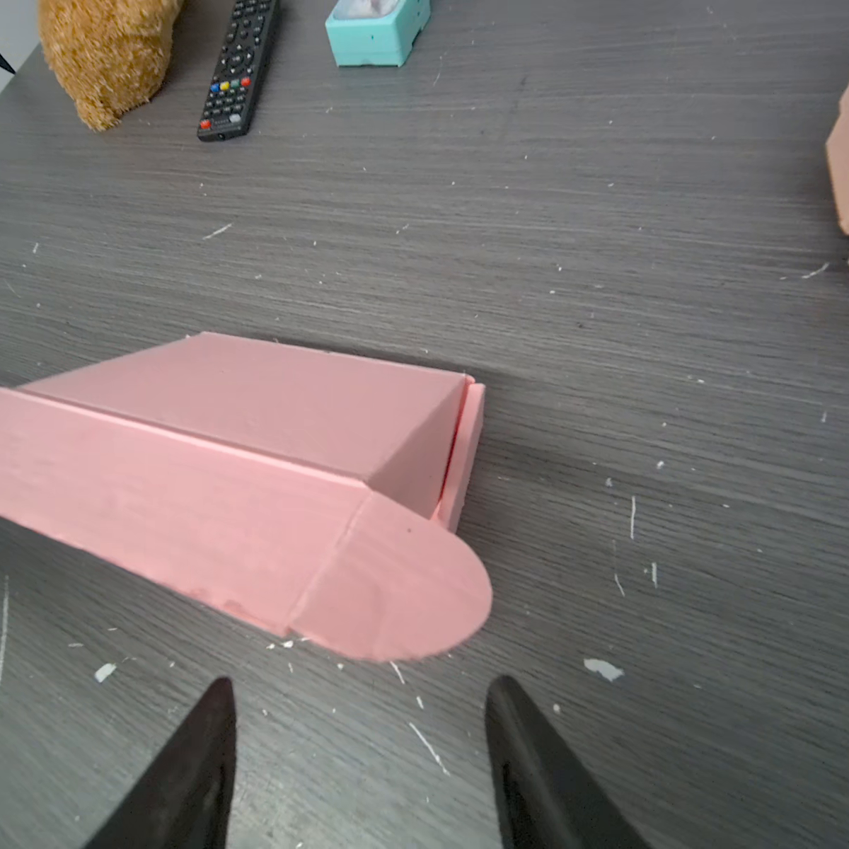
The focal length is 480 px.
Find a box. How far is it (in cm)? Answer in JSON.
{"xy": [364, 39], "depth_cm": 34.9}
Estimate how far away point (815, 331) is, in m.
0.202
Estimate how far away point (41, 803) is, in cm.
22.2
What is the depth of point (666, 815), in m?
0.158
